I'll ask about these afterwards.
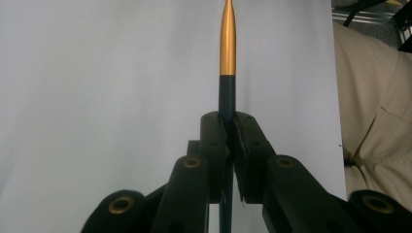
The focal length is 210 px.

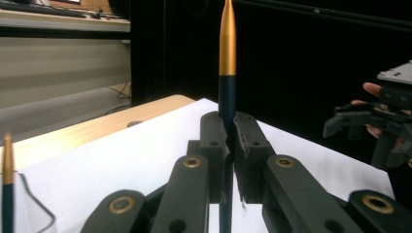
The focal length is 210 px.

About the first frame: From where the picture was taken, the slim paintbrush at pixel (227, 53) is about 9.7 cm away.
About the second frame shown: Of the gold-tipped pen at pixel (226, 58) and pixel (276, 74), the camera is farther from pixel (276, 74).
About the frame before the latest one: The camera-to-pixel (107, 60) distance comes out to 23.2 cm.
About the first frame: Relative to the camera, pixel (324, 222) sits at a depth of 4.8 cm.
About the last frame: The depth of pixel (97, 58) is 152.5 cm.
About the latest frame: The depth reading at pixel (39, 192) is 26.7 cm.
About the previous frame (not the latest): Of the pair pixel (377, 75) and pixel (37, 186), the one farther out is pixel (377, 75).
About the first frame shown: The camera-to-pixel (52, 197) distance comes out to 17.8 cm.
